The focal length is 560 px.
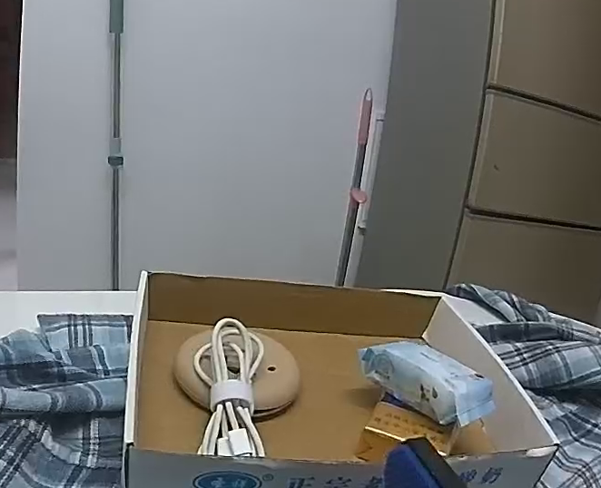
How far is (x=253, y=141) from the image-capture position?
4.702ft

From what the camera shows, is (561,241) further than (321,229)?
No

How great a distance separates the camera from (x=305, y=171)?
4.938 ft

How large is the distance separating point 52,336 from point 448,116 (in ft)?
3.42

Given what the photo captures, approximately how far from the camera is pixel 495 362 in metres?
0.37

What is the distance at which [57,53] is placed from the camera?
47.25 inches

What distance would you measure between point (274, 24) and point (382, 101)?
0.36m

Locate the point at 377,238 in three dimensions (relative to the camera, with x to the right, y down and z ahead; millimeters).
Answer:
(213, -17, 1531)

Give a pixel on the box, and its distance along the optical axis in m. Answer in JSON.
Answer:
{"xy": [336, 486], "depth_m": 0.252}

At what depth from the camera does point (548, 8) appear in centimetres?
100.2

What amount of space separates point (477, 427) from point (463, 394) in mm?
78

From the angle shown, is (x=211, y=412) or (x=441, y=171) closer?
(x=211, y=412)

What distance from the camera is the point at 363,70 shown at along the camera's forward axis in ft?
4.78

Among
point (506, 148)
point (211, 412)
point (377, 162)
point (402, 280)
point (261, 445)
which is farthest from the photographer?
point (377, 162)

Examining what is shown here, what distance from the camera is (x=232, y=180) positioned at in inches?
57.16

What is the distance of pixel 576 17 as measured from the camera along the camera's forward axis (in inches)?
40.34

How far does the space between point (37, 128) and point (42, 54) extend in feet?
0.61

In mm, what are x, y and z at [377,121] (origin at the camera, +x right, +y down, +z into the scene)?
(220, -334, 1508)
